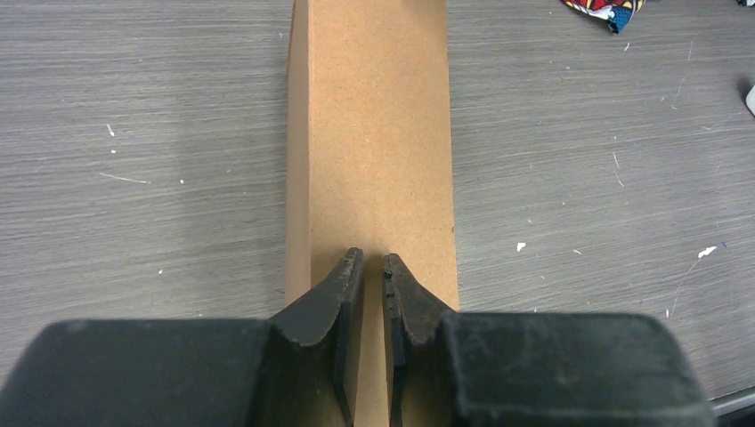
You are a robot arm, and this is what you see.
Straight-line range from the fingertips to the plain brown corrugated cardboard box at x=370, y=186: 3 cm.
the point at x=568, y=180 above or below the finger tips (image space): Above.
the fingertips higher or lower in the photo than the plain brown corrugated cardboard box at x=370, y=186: Lower.
